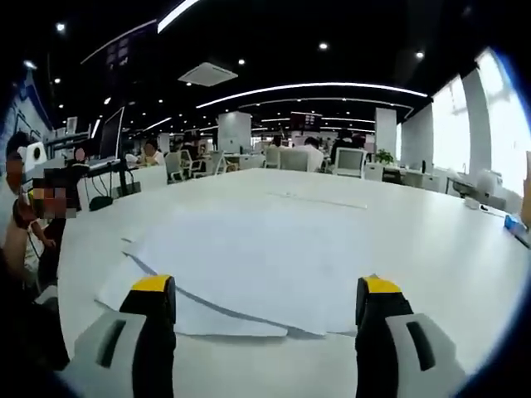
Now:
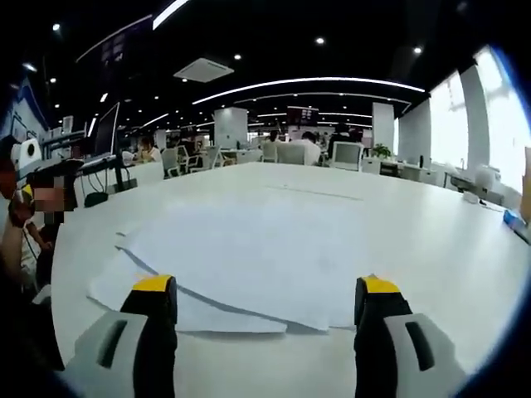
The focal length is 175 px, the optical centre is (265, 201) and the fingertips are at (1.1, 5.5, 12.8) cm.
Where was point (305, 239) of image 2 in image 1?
[307, 246]
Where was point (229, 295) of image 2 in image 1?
[232, 300]
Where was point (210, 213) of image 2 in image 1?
[213, 220]
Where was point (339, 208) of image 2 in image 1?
[341, 216]
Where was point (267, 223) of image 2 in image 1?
[269, 231]
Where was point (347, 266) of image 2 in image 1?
[347, 273]
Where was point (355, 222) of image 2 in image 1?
[356, 230]
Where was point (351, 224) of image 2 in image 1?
[352, 232]
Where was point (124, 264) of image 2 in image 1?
[131, 270]
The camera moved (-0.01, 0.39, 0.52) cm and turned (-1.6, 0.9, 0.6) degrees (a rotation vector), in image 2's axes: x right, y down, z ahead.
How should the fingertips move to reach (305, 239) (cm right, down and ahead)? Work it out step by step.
In image 1: (307, 246)
Lens distortion: small
With the camera's turn undone = (307, 246) rotated by (1.6, -0.9, -0.6) degrees = (304, 240)
Shift in x = 304 − 305 = -1 px, too small to triangulate
Estimated depth ≈ 23.5 cm
Right of the camera ≈ 5.5 cm
Down from the camera ≈ 5.2 cm
From the fingertips = (right, down, depth) − fingertips = (5.5, 5.2, 23.5) − (1.1, 5.5, 12.8) = (4.4, -0.3, 10.7) cm
Between the fingers? no
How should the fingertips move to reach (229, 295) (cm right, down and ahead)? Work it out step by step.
In image 1: (232, 300)
Lens distortion: too large to triangulate
Estimated depth ≈ 13.8 cm
Right of the camera ≈ -3.3 cm
Down from the camera ≈ 8.4 cm
From the fingertips = (right, down, depth) − fingertips = (-3.3, 8.4, 13.8) − (1.1, 5.5, 12.8) = (-4.4, 2.9, 1.0) cm
Between the fingers? no
